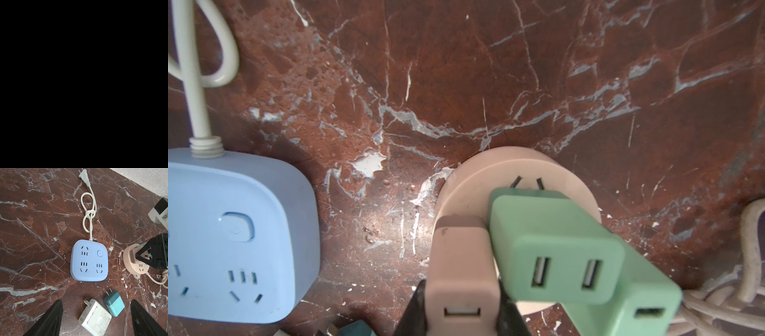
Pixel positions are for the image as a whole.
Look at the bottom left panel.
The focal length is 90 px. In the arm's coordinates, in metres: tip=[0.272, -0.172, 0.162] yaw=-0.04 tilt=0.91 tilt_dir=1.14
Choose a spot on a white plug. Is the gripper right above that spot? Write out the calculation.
White plug: at (95, 316)
Where the gripper would land: (67, 296)
Gap right in the image ≈ 0.058 m
Gap up in the image ≈ -0.039 m
Image right, in the arm's axes = (cos(yaw), sin(yaw)) = (cos(-0.04), sin(-0.04)) = (0.999, -0.040)
Image up, in the arm's axes = (-sin(yaw), cos(yaw)) = (0.040, 0.999)
Move = gap right × image right + gap up × image up = 0.058 × (0.999, -0.040) + (-0.039) × (0.040, 0.999) = (0.056, -0.041) m
New position = tip + move = (0.272, -0.172) + (0.056, -0.041) = (0.328, -0.213) m
Distance to move = √(0.056² + (-0.041)²) = 0.069 m
Lined up (within 0.02 m)? 0.069 ≥ 0.02, so no
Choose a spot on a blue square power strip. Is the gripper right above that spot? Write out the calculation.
Blue square power strip: at (89, 260)
Where the gripper would land: (67, 296)
Gap right in the image ≈ 0.040 m
Gap up in the image ≈ 0.079 m
Image right, in the arm's axes = (cos(yaw), sin(yaw)) = (cos(-0.04), sin(-0.04)) = (0.999, -0.040)
Image up, in the arm's axes = (-sin(yaw), cos(yaw)) = (0.040, 0.999)
Move = gap right × image right + gap up × image up = 0.040 × (0.999, -0.040) + 0.079 × (0.040, 0.999) = (0.043, 0.077) m
New position = tip + move = (0.272, -0.172) + (0.043, 0.077) = (0.315, -0.095) m
Distance to move = √(0.043² + 0.077²) = 0.088 m
Lined up (within 0.02 m)? 0.088 ≥ 0.02, so no
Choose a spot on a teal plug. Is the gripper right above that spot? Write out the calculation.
Teal plug: at (114, 303)
Where the gripper would land: (67, 296)
Gap right in the image ≈ 0.114 m
Gap up in the image ≈ -0.017 m
Image right, in the arm's axes = (cos(yaw), sin(yaw)) = (cos(-0.04), sin(-0.04)) = (0.999, -0.040)
Image up, in the arm's axes = (-sin(yaw), cos(yaw)) = (0.040, 0.999)
Move = gap right × image right + gap up × image up = 0.114 × (0.999, -0.040) + (-0.017) × (0.040, 0.999) = (0.113, -0.022) m
New position = tip + move = (0.272, -0.172) + (0.113, -0.022) = (0.385, -0.194) m
Distance to move = √(0.113² + (-0.022)²) = 0.115 m
Lined up (within 0.02 m)? 0.115 ≥ 0.02, so no
